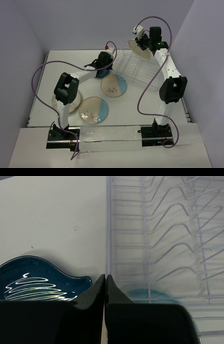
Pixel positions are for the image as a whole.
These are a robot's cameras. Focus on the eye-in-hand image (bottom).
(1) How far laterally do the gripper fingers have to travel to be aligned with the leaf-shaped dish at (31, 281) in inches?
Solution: left by 4.7 inches
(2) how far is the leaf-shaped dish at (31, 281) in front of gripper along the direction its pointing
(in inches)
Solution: 1.1 inches
